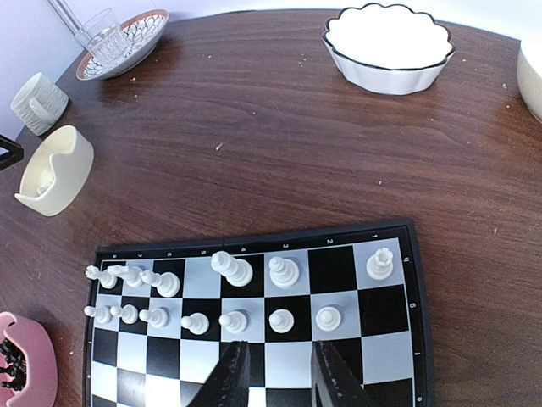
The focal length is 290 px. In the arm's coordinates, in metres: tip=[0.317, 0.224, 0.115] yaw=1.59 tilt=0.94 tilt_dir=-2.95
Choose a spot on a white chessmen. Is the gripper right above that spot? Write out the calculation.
White chessmen: pixel (234, 269)
Spot straight below the gripper: (311, 351)
Error right in the image ≈ -0.043 m
Error up in the image ≈ 0.051 m
Image right, in the arm's axes = (cos(yaw), sin(yaw)) = (cos(1.59), sin(1.59)) = (-0.019, 1.000)
Image up, in the arm's axes = (-sin(yaw), cos(yaw)) = (-1.000, -0.019)
Move = error right × image right + error up × image up = -0.043 × (-0.019, 1.000) + 0.051 × (-1.000, -0.019) = (-0.050, -0.044) m
Goal = tip + move = (0.317, 0.224) + (-0.050, -0.044) = (0.267, 0.180) m
Length of the move = √((-0.050)² + (-0.044)²) = 0.067 m
Lined up (within 0.02 m)? 0.067 ≥ 0.02, so no
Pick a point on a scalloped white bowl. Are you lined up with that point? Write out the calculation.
Scalloped white bowl: pixel (390, 50)
Spot straight below the gripper: (311, 351)
Error right in the image ≈ 0.118 m
Error up in the image ≈ 0.294 m
Image right, in the arm's axes = (cos(yaw), sin(yaw)) = (cos(1.59), sin(1.59)) = (-0.019, 1.000)
Image up, in the arm's axes = (-sin(yaw), cos(yaw)) = (-1.000, -0.019)
Move = error right × image right + error up × image up = 0.118 × (-0.019, 1.000) + 0.294 × (-1.000, -0.019) = (-0.296, 0.112) m
Goal = tip + move = (0.317, 0.224) + (-0.296, 0.112) = (0.021, 0.336) m
Length of the move = √((-0.296)² + 0.112²) = 0.316 m
Lined up (within 0.02 m)? 0.316 ≥ 0.02, so no
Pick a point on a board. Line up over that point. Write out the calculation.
Board: pixel (140, 365)
Spot straight below the gripper: (311, 351)
Error right in the image ≈ -0.133 m
Error up in the image ≈ -0.019 m
Image right, in the arm's axes = (cos(yaw), sin(yaw)) = (cos(1.59), sin(1.59)) = (-0.019, 1.000)
Image up, in the arm's axes = (-sin(yaw), cos(yaw)) = (-1.000, -0.019)
Move = error right × image right + error up × image up = -0.133 × (-0.019, 1.000) + (-0.019) × (-1.000, -0.019) = (0.022, -0.133) m
Goal = tip + move = (0.317, 0.224) + (0.022, -0.133) = (0.339, 0.091) m
Length of the move = √(0.022² + (-0.133)²) = 0.135 m
Lined up before moving (within 0.02 m)? 0.135 ≥ 0.02, so no
